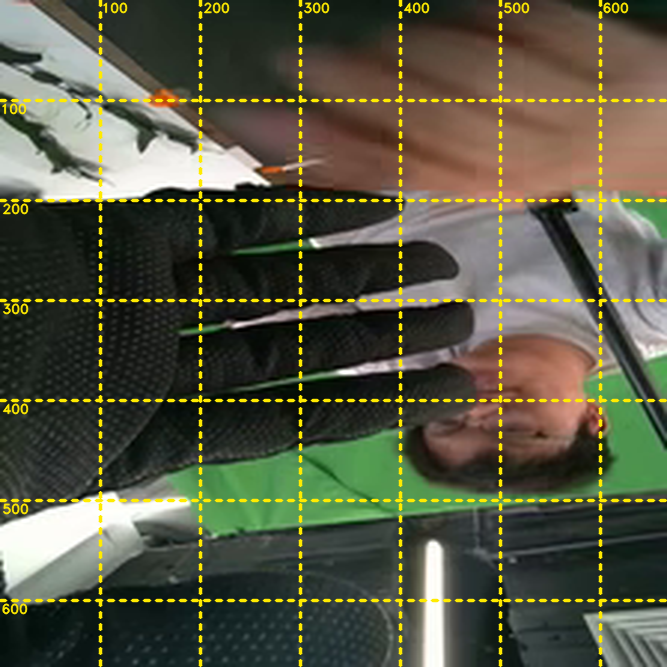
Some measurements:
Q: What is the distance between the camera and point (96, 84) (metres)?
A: Looks like 0.2 m.
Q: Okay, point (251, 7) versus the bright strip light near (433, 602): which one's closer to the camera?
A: Point (251, 7) is closer to the camera.
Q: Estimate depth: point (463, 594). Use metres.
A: Depth: 1.9 m.
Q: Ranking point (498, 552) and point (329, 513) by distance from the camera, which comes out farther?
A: Point (498, 552) is further away.
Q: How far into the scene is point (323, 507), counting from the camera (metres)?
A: It's roughly 1.3 m from the lens.
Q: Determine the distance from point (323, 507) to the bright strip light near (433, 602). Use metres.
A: My estimate is 0.8 m.
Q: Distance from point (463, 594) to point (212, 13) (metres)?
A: 2.4 m
